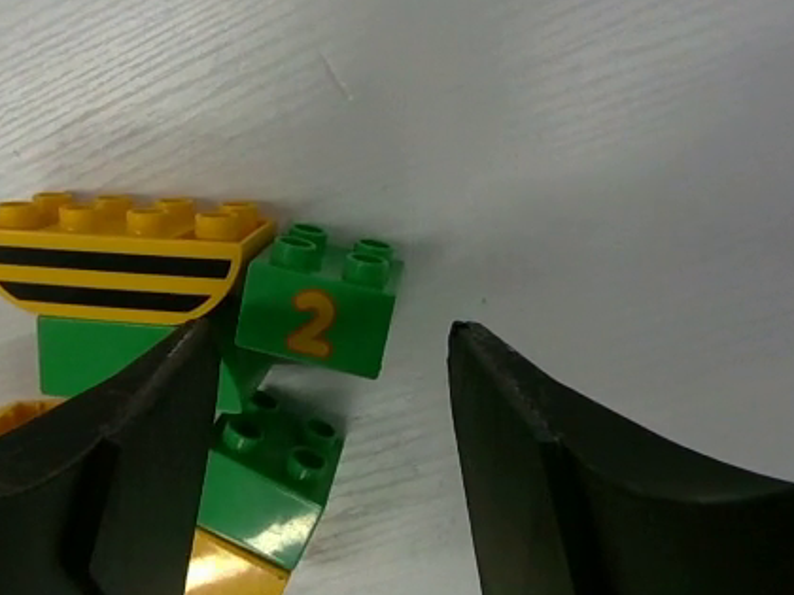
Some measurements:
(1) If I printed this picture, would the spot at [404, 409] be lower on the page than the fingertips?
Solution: yes
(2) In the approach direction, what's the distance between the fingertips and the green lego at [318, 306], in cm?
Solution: ~0.8 cm
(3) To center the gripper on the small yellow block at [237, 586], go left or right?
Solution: left
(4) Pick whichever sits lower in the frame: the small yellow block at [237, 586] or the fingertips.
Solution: the small yellow block at [237, 586]
